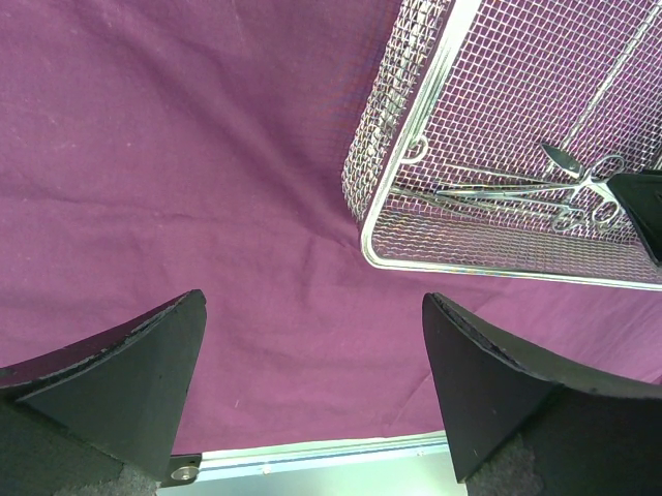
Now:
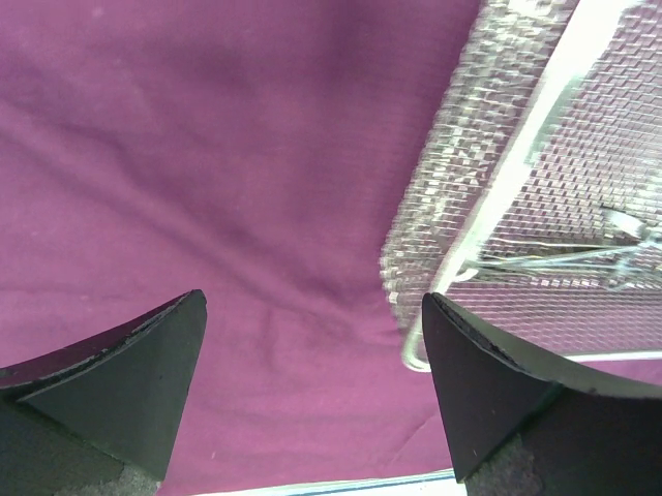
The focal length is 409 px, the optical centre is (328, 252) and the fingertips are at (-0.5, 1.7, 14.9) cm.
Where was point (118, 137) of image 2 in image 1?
[220, 55]
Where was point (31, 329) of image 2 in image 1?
[105, 244]
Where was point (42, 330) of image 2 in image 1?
[115, 246]
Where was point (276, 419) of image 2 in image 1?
[301, 361]
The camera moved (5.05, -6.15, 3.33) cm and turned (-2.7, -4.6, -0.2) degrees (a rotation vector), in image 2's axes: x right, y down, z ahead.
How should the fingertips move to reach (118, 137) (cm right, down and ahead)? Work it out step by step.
Match in image 1: (220, 55)
Lens distortion: small
Without the rotation = (220, 55) rotated by (2.7, 4.6, 0.2) degrees = (253, 34)
Disparity in x = 253 - 118 = 135 px
Pixels from centre = 253 - 328 = -75 px
Depth = (focal length · move right - pixels from centre · move ahead) / disparity = (409 · 5.05 - (-75) · 3.33) / 135 = (2065.45 - (-249.75)) / 135 = 2315.2 / 135 = 17.1 cm
Right of the camera ≈ -8.9 cm
Down from the camera ≈ -4.9 cm
Offset = (right, down, depth) - fingertips = (-8.9, -4.9, 17.1) - (-0.5, 1.7, 14.9) = (-8.4, -6.6, 2.2) cm
Between the fingers? no
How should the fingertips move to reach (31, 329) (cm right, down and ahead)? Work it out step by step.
Match in image 1: (105, 244)
Lens distortion: small
Without the rotation = (105, 244) rotated by (2.7, 4.6, 0.2) degrees = (146, 225)
Disparity in x = 146 - 31 = 115 px
Pixels from centre = 146 - 328 = -182 px
Depth = (focal length · move right - pixels from centre · move ahead) / disparity = (409 · 5.05 - (-182) · 3.33) / 115 = (2065.45 - (-606.06)) / 115 = 2671.51 / 115 = 23.2 cm
Right of the camera ≈ -17.1 cm
Down from the camera ≈ 4.4 cm
Offset = (right, down, depth) - fingertips = (-17.1, 4.4, 23.2) - (-0.5, 1.7, 14.9) = (-16.6, 2.7, 8.3) cm
Between the fingers? no
